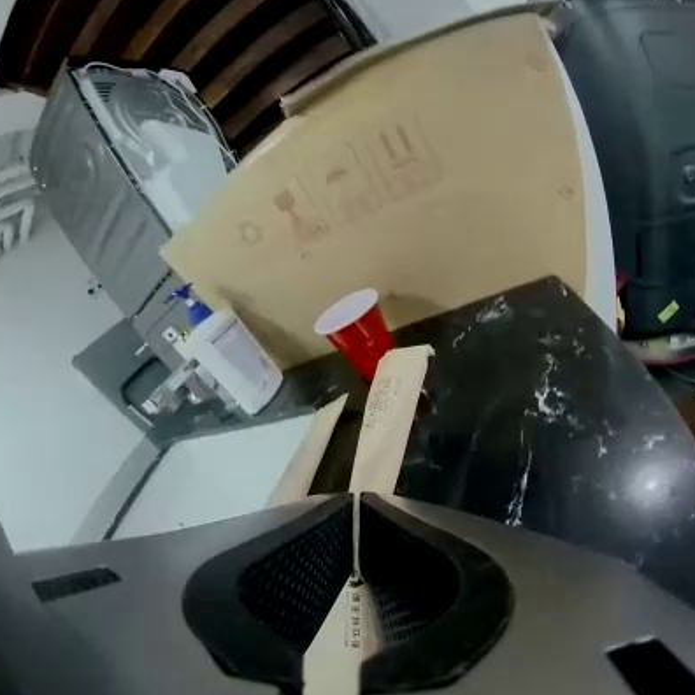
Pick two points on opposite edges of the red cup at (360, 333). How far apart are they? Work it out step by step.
Physical size ≈ 5.7 cm
Opposite edges: (340, 354), (381, 313)
Size in pixels = √((381 - 340)² + (354 - 313)²) = 58 px
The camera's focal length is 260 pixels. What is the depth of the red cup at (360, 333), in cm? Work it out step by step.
Depth = focal length × physical size / size in pixels = 260 × 5.7 / 58 = 25.6 cm
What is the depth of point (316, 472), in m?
0.22
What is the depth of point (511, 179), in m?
0.20
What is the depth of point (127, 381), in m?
1.61
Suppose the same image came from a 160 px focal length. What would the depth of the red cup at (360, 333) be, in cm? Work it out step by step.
Depth = focal length × physical size / size in pixels = 160 × 5.7 / 58 = 15.7 cm
